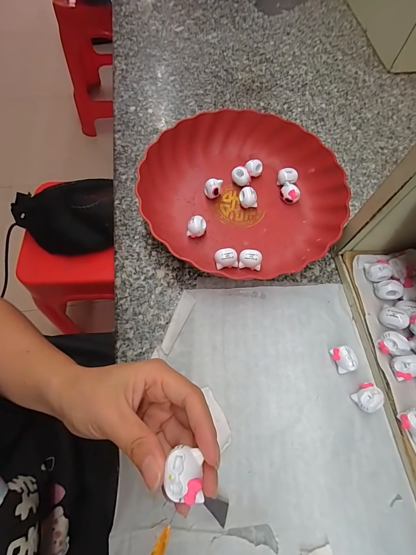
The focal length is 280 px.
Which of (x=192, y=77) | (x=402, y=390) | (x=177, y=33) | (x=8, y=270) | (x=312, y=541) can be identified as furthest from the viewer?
(x=8, y=270)

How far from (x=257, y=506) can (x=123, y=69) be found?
0.645 metres

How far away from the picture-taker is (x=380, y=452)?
261 mm

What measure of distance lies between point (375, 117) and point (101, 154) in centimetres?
164.5

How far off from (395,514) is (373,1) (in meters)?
0.964

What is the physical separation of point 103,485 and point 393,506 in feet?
0.967

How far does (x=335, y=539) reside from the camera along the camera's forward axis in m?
0.235

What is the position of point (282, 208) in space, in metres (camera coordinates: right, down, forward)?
(0.099, -0.093, 0.377)

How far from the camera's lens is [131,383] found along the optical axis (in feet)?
0.611

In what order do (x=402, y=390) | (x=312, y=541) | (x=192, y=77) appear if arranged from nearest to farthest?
(x=312, y=541) < (x=402, y=390) < (x=192, y=77)

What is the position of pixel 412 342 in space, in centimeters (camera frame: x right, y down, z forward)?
(20.4, 6.4, 28.2)

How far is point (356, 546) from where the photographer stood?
23.3cm

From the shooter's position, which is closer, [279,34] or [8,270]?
[279,34]

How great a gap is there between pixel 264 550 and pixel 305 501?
1.95 inches

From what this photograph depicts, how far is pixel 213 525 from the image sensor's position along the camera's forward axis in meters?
0.233

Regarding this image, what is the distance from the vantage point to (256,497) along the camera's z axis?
0.242m

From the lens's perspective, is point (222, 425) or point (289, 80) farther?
point (289, 80)

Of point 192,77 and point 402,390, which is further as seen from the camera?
point 192,77

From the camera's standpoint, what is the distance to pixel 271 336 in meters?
0.300

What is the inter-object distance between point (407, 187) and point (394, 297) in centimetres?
12.0

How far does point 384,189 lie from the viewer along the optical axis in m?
0.246

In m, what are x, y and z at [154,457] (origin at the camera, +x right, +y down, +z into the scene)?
(-0.030, 0.098, 0.154)

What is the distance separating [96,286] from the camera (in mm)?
622
